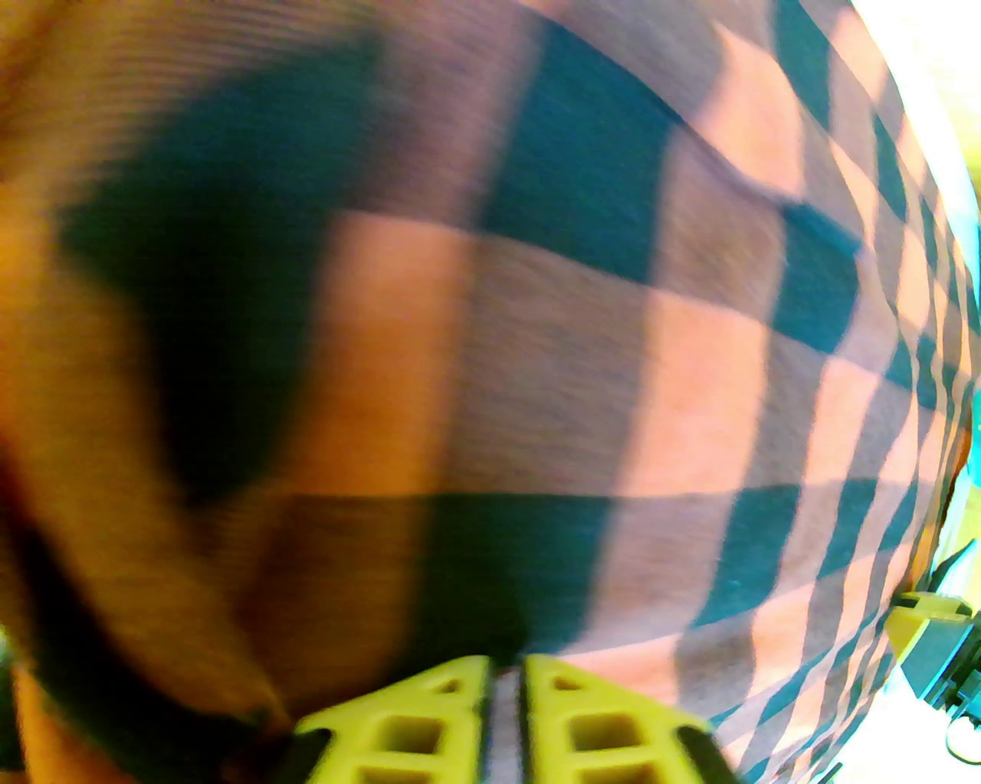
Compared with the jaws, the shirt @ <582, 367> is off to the right.
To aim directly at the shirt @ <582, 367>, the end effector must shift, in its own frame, up.
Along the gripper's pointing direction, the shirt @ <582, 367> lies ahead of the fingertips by 0.9 inches.
